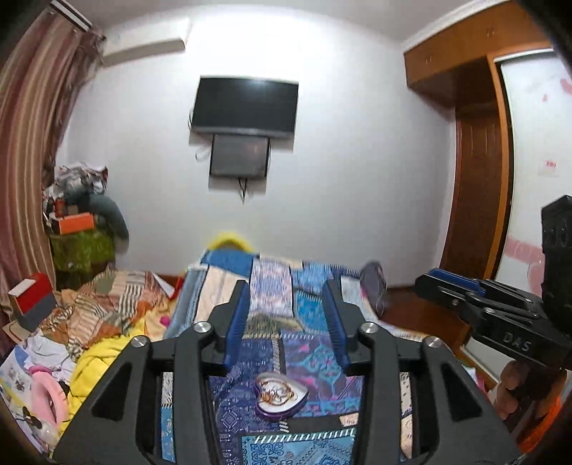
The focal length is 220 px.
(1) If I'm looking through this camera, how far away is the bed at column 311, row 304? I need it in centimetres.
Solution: 81.2 centimetres
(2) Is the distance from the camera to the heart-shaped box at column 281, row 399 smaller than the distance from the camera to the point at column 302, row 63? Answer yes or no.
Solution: yes
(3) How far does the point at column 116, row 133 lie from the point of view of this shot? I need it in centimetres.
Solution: 124.4 centimetres
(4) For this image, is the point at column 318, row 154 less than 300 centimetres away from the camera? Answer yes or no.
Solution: yes
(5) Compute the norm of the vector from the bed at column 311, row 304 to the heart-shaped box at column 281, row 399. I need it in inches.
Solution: 20.5 inches
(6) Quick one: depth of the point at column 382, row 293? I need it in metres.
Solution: 1.587 metres
